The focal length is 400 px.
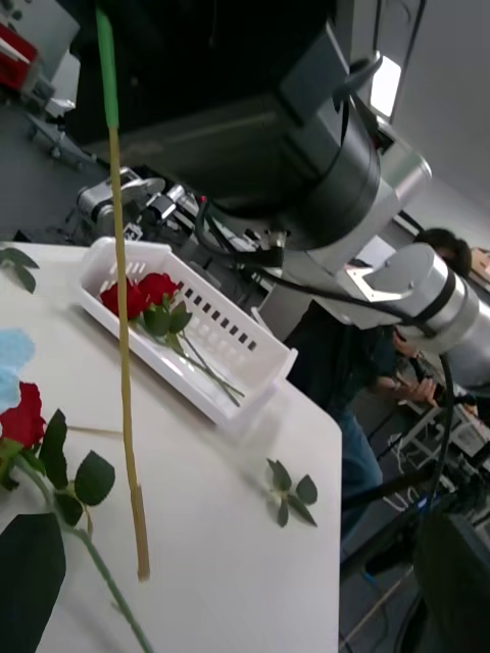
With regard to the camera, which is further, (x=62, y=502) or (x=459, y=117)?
(x=459, y=117)

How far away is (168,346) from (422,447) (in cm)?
399.2

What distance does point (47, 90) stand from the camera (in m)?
6.08

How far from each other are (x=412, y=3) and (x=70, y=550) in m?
3.87

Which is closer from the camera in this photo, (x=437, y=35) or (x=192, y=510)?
(x=192, y=510)

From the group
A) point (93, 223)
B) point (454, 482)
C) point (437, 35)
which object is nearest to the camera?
point (454, 482)

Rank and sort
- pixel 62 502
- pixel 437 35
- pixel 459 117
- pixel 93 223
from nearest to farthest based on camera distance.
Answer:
pixel 62 502, pixel 93 223, pixel 437 35, pixel 459 117

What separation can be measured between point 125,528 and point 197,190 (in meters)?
0.33

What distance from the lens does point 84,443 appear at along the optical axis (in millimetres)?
429

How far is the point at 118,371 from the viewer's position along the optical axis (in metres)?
0.58

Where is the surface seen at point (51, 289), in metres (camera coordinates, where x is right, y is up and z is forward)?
(-0.310, 0.061, 0.647)

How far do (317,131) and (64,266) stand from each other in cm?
69.5

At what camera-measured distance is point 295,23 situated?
0.11 meters

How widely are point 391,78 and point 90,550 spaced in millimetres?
4614

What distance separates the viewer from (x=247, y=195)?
0.18 meters

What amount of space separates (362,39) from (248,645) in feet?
15.16

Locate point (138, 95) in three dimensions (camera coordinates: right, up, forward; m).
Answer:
(-0.038, 0.084, 0.144)

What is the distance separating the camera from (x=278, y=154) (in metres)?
0.15

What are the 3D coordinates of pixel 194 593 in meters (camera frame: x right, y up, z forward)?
(-0.045, -0.246, 0.365)

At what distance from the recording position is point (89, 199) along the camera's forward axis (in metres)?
1.96

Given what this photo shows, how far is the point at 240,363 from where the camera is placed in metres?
0.83

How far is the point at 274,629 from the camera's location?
0.39 metres
